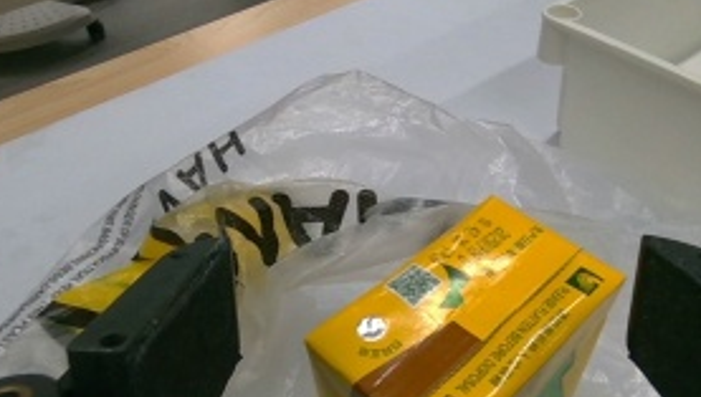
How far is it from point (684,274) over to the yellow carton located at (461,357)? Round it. My estimate is 0.04 m.
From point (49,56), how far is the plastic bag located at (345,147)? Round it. I get 1.79 m.
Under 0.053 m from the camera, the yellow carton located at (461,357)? No.
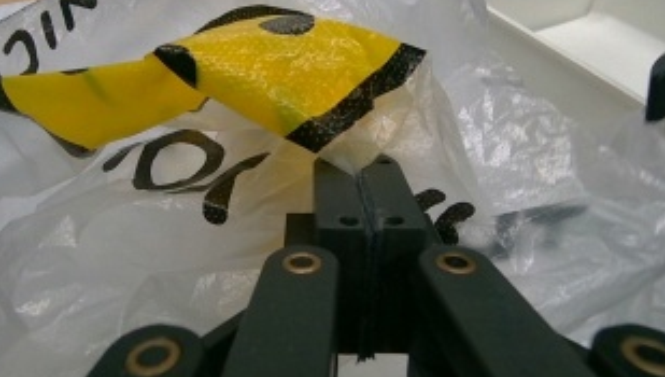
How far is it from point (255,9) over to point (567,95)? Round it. My estimate is 0.21 m.
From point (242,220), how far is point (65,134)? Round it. I get 0.05 m.
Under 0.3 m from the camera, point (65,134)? Yes.
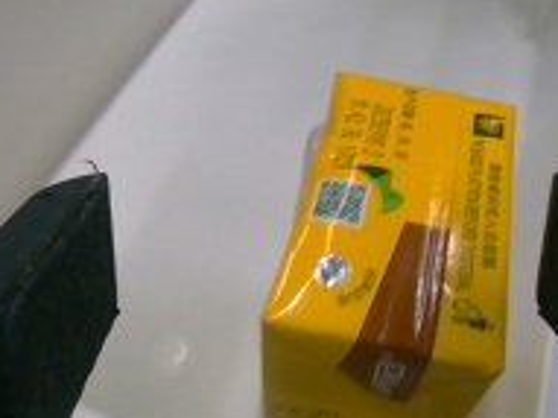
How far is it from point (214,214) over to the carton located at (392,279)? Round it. My estimate is 0.14 m.
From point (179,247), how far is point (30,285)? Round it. I get 0.17 m.
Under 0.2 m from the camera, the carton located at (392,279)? Yes.
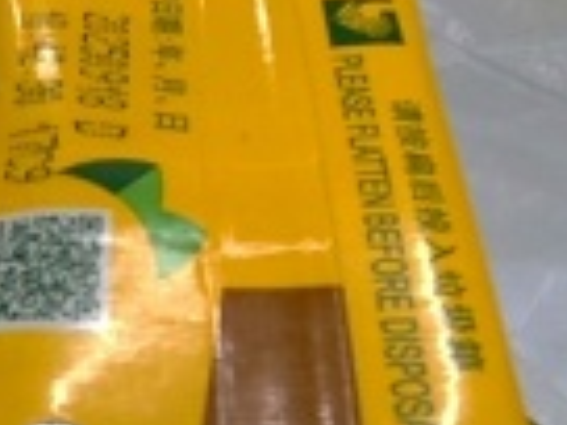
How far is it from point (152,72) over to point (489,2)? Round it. My estimate is 0.17 m.
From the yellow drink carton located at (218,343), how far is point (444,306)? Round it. I get 0.02 m.
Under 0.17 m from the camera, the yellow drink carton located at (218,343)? Yes.
